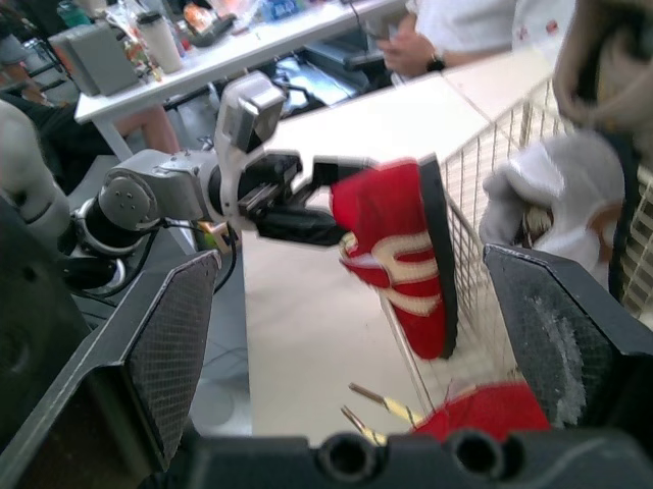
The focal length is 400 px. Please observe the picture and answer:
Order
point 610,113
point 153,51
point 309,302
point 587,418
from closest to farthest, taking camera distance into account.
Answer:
point 587,418 < point 610,113 < point 309,302 < point 153,51

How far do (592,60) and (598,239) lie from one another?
95mm

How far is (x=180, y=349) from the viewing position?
78 millimetres

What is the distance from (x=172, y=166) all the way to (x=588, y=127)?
30.1 centimetres

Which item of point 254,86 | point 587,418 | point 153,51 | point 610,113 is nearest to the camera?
point 587,418

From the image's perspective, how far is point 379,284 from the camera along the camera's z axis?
0.801ft

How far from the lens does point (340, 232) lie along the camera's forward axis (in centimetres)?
26.4

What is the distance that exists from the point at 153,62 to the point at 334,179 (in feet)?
3.48

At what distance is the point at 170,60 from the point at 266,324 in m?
0.99

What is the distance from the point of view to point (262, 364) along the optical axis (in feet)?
1.25

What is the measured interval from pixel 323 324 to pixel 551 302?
0.33 m

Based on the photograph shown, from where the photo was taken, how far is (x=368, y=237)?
230mm

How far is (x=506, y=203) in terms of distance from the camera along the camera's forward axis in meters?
0.21

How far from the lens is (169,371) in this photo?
73mm

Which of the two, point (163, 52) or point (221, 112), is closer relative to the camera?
point (221, 112)

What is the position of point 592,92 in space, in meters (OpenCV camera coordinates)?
(0.141, -0.082, 0.211)

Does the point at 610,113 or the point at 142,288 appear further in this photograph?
the point at 610,113

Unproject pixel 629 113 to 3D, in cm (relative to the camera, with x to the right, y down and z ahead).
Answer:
(14.0, -6.1, 18.3)

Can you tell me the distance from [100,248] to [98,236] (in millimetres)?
11

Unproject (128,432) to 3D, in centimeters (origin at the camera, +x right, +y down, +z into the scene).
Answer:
(-3.3, 3.1, 6.4)

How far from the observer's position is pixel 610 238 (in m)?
0.19

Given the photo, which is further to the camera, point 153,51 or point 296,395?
point 153,51

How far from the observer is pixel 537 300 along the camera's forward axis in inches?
3.14
